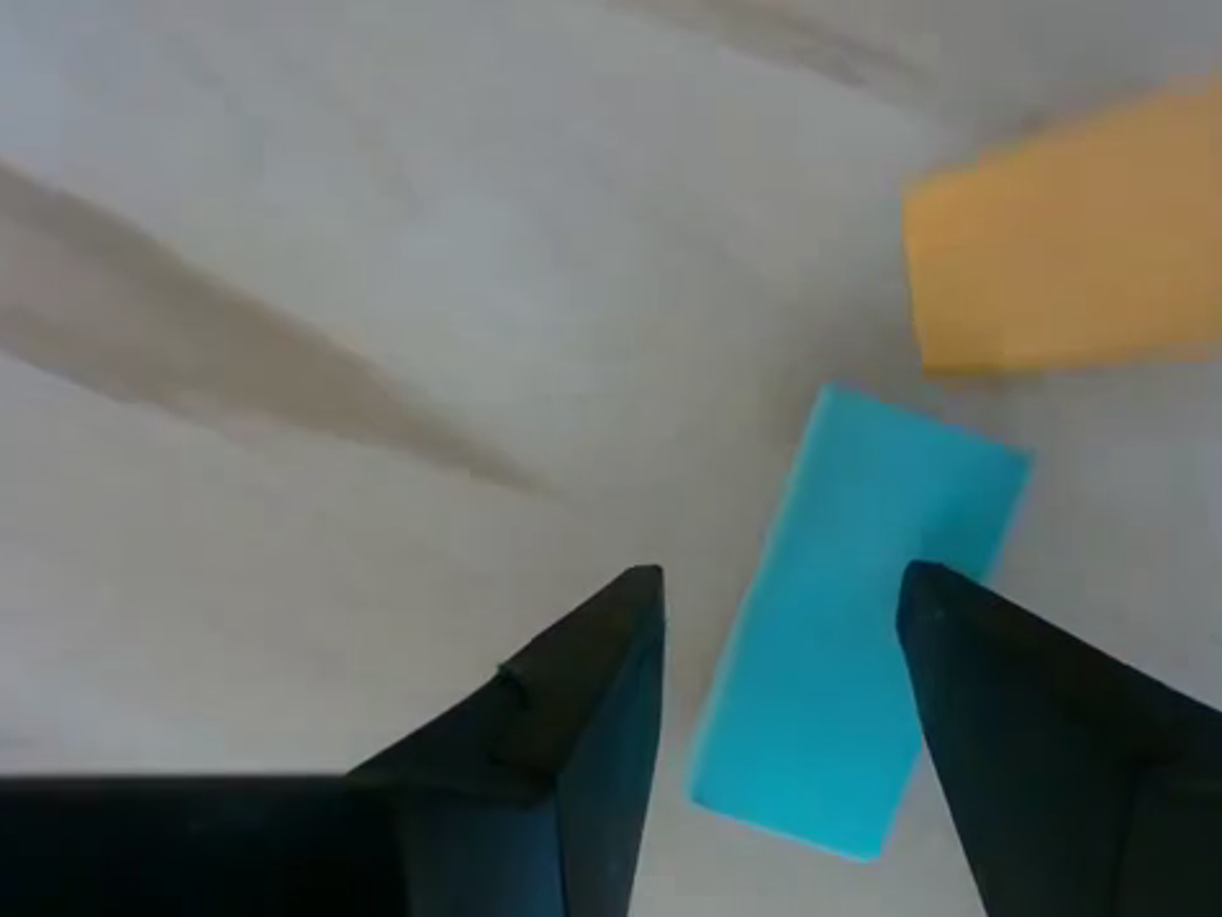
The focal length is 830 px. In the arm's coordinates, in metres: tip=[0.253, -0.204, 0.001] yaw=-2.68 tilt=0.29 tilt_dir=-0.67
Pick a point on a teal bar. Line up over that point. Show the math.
Teal bar: pixel (851, 622)
Going straight down, the gripper lands at: (798, 607)
Offset right in the picture ≈ 0.007 m
Offset up in the picture ≈ 0.000 m
Picture right, in the arm's axes = (cos(yaw), sin(yaw)) = (cos(-2.68), sin(-2.68)) = (-0.895, -0.445)
Picture up, in the arm's axes = (-sin(yaw), cos(yaw)) = (0.445, -0.895)
Move = offset right · picture right + offset up · picture up = 0.007 · (-0.895, -0.445) + 0.000 · (0.445, -0.895) = (-0.006, -0.003) m
Target = tip + move = (0.253, -0.204) + (-0.006, -0.003) = (0.247, -0.207) m
Distance to move = √((-0.006)² + (-0.003)²) = 0.007 m
Already lined up (within 0.02 m)? 0.007 < 0.02, so yes
